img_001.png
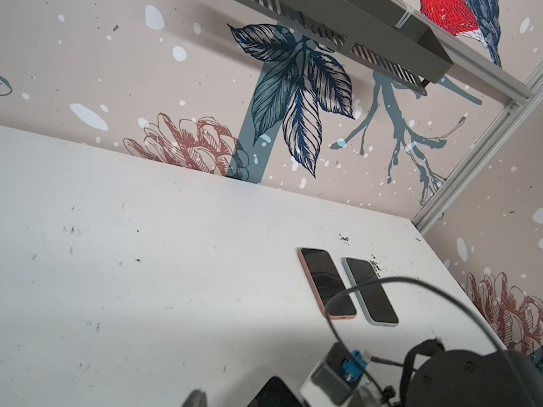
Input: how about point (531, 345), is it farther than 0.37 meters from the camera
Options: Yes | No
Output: Yes
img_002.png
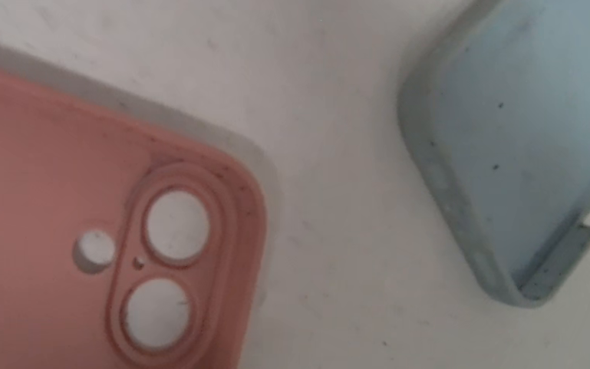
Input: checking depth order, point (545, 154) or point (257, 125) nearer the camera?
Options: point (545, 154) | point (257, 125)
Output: point (257, 125)
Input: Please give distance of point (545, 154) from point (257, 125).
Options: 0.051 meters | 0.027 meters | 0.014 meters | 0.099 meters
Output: 0.099 meters
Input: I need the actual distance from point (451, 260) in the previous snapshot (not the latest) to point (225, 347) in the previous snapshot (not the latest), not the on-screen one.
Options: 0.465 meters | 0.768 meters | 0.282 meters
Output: 0.768 meters
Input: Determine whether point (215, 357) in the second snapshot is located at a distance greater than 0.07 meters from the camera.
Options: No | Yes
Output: Yes
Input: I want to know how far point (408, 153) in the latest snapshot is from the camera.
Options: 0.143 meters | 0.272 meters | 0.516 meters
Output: 0.143 meters
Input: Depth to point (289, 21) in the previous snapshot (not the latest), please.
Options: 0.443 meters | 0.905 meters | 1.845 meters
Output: 0.443 meters
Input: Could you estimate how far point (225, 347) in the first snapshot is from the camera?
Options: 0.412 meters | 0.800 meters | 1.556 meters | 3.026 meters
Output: 0.412 meters
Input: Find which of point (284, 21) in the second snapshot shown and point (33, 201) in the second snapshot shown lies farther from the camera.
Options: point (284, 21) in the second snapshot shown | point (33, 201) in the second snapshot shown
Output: point (284, 21) in the second snapshot shown
